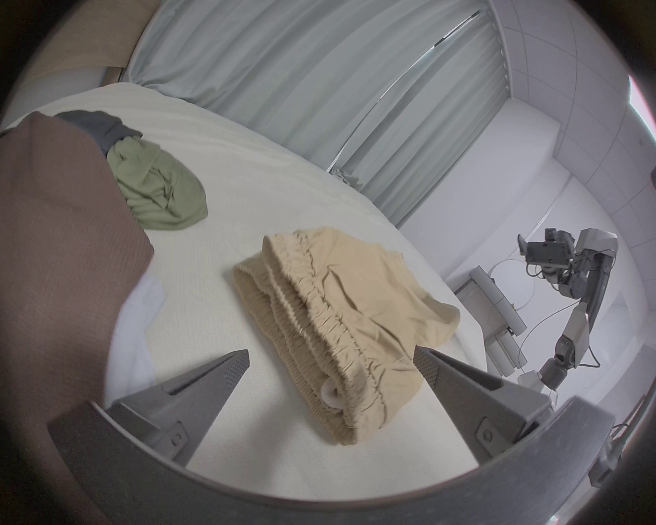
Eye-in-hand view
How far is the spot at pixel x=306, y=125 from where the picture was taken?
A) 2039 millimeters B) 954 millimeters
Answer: B
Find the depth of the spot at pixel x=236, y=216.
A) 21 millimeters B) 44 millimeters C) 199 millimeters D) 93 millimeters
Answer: C
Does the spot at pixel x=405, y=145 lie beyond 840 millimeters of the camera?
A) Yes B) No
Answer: A
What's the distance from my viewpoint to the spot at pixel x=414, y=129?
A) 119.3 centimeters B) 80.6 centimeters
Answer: A
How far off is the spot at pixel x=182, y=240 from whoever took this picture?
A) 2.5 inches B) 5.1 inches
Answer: B
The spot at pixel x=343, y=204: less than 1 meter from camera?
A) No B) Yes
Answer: B
